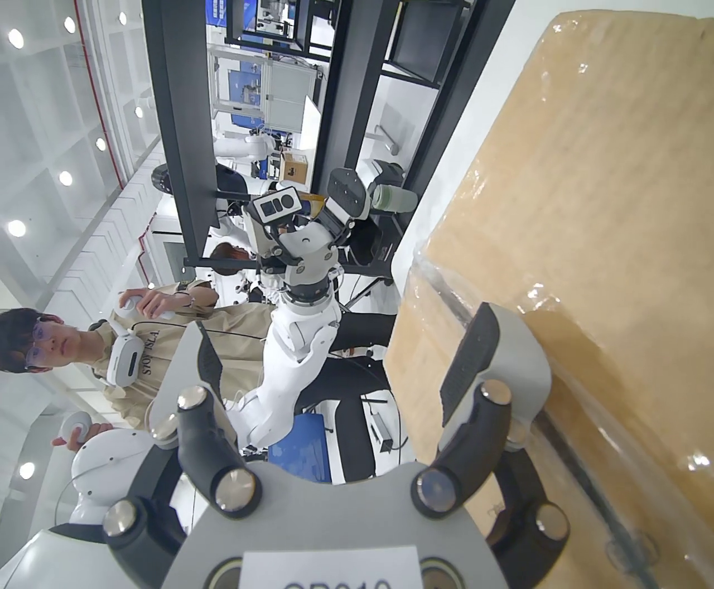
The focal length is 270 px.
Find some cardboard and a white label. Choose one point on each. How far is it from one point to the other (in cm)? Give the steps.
Cardboard: at (581, 211), depth: about 8.6 cm
White label: at (375, 567), depth: about 4.5 cm
Difference across the image: about 10.6 cm
Depth difference = 8.6 - 4.5 = 4.1 cm
Total distance = sqrt(difference across the image^2 + depth difference^2) = sqrt(10.6^2 + 4.1^2) = 11.4 cm
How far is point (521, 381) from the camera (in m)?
0.07
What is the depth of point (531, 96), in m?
0.10
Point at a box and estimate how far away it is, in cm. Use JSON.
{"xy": [293, 164], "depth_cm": 146.5}
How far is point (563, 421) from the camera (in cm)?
8.7
